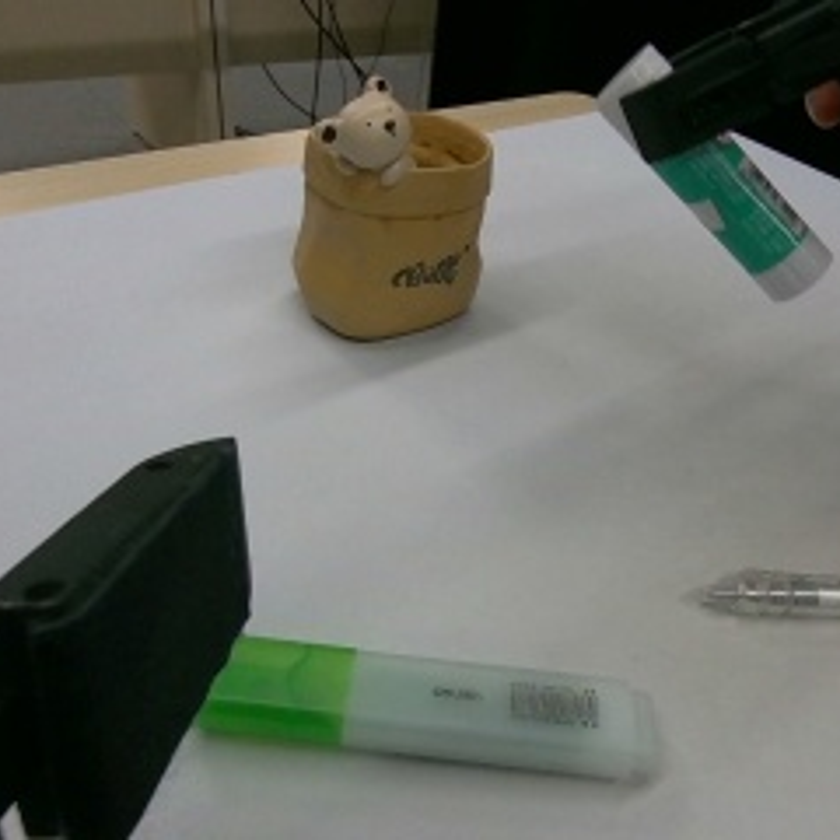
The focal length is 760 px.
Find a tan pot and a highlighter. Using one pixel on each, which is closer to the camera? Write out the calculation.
Tan pot: at (386, 260), depth ≈ 30.9 cm
Highlighter: at (306, 691), depth ≈ 19.2 cm
Comparison: 19.2 < 30.9
Closer to the camera: highlighter
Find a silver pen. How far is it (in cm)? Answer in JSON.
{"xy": [757, 589], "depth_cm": 25.4}
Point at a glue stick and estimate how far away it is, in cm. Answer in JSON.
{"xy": [712, 176], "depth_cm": 24.9}
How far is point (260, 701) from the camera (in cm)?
18.9
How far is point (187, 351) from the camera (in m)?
0.311
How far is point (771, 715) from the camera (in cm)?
22.1
